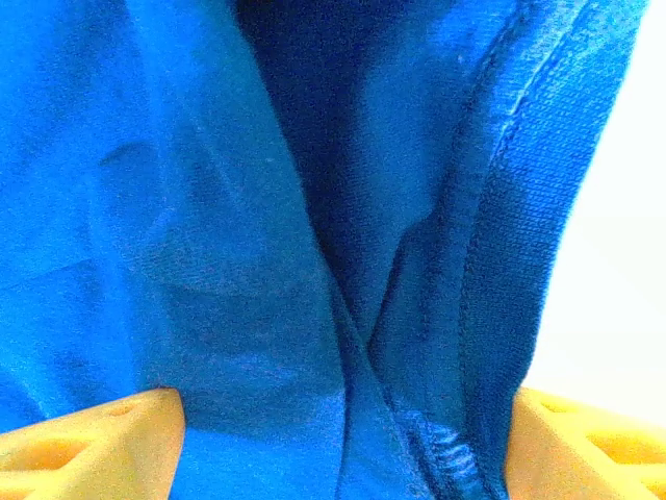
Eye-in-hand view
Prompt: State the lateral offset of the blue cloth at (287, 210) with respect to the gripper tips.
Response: left: 1 cm

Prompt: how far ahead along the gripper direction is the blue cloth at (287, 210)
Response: around 1 cm

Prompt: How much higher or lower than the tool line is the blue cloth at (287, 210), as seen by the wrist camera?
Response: up: 4 cm

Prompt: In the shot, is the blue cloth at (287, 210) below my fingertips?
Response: no

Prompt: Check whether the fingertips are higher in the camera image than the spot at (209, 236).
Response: no

